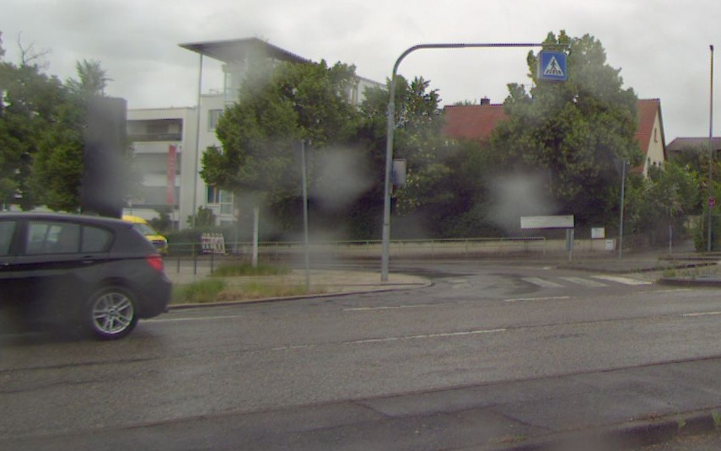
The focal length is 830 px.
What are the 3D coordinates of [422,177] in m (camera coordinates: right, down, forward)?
(3.65, -2.64, 47.69)

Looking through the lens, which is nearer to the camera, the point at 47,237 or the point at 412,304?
the point at 47,237

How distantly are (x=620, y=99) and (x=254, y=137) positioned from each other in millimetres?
22827

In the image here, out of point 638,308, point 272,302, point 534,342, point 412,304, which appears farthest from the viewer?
point 272,302

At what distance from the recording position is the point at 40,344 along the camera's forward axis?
9315 millimetres

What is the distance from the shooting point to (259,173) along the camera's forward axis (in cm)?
2815

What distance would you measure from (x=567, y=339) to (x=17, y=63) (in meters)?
62.7

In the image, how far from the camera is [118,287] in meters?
10.0

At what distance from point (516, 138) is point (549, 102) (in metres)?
2.44

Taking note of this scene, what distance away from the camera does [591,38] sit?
42.1m

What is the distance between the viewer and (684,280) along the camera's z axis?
16133 millimetres

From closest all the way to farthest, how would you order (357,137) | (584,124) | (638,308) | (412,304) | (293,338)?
1. (293,338)
2. (638,308)
3. (412,304)
4. (584,124)
5. (357,137)

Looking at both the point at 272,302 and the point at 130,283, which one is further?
the point at 272,302

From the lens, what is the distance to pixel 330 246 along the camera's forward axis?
167 ft

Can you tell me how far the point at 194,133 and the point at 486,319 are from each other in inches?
2844

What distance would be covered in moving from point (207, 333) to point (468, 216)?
37820 mm

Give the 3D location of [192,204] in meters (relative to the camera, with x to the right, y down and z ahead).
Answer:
(-15.15, -1.96, 80.48)

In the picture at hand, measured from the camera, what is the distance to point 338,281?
16.8 m

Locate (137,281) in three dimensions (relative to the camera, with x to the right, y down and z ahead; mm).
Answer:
(-2502, 606, 10094)

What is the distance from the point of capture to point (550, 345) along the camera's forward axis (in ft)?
28.1

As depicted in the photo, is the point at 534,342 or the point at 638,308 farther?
the point at 638,308

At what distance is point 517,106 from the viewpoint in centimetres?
4235

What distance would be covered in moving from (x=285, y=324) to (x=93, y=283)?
218 centimetres
